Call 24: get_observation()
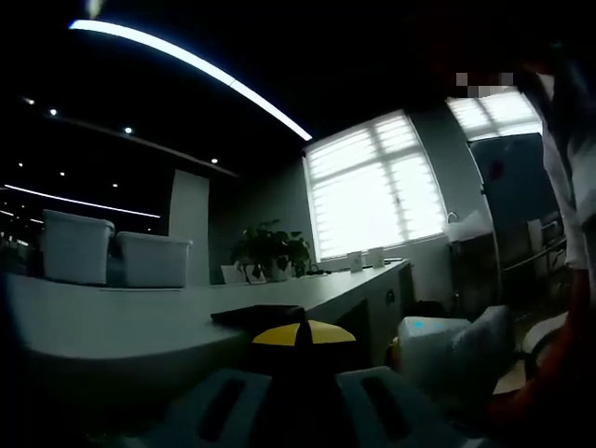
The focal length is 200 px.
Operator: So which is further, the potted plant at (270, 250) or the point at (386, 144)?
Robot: The point at (386, 144) is the more distant one.
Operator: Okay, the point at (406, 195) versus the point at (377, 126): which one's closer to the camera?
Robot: The point at (406, 195) is the nearer one.
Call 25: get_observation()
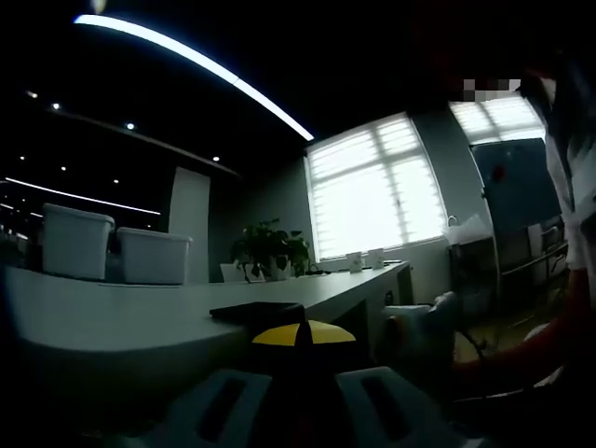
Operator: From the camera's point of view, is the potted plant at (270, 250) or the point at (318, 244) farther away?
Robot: I'd go with the point at (318, 244).
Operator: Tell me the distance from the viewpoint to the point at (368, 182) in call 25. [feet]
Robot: Estimated at 7.8ft.
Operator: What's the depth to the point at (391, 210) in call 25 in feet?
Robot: I'd say 7.1ft.
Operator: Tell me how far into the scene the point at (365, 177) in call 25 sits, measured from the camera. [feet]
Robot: Looks like 7.9ft.
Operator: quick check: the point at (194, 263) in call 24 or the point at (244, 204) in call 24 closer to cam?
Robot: Closer: the point at (194, 263) in call 24
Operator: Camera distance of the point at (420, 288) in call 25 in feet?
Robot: Looks like 5.8ft.
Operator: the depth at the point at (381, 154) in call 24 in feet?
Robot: That's 7.6ft.
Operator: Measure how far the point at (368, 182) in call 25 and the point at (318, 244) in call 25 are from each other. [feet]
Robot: Around 3.5ft.
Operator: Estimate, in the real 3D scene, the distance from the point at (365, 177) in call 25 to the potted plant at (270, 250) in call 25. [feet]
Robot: That's roughly 6.2ft.
